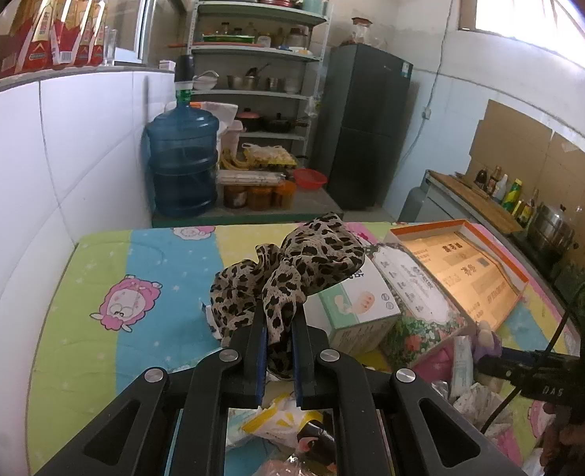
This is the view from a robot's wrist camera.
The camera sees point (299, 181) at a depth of 47 in.
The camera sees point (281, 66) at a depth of 68 in.
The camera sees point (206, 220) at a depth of 35 in.
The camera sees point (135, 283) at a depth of 9 in.
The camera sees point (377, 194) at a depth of 89 in.
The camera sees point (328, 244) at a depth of 5 in.
